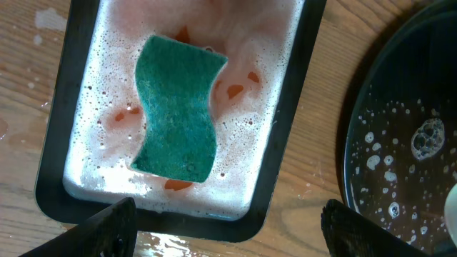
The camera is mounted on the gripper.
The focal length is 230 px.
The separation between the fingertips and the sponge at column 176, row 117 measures 116 mm.
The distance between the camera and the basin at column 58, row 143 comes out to 183 mm.
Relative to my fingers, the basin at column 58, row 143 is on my left.
